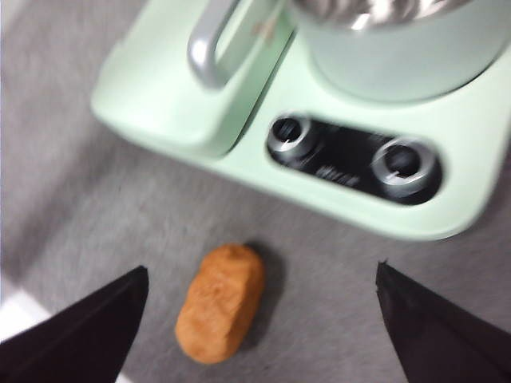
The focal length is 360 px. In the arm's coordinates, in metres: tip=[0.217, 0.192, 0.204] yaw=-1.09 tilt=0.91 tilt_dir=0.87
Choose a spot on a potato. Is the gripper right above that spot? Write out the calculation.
Potato: pixel (220, 304)
Going straight down, the gripper lands at: (366, 325)
Gap right in the image ~ -0.096 m
Gap up in the image ~ 0.013 m
Image right, in the arm's axes = (cos(yaw), sin(yaw)) = (cos(-1.09), sin(-1.09)) = (0.462, -0.887)
Image up, in the arm's axes = (-sin(yaw), cos(yaw)) = (0.887, 0.462)
Move = gap right * image right + gap up * image up = -0.096 * (0.462, -0.887) + 0.013 * (0.887, 0.462) = (-0.033, 0.091) m
New position = tip + move = (0.217, 0.192) + (-0.033, 0.091) = (0.184, 0.283) m
Distance to move = sqrt((-0.033)**2 + 0.091**2) = 0.097 m
Lined up (within 0.02 m)? 0.097 >= 0.02, so no
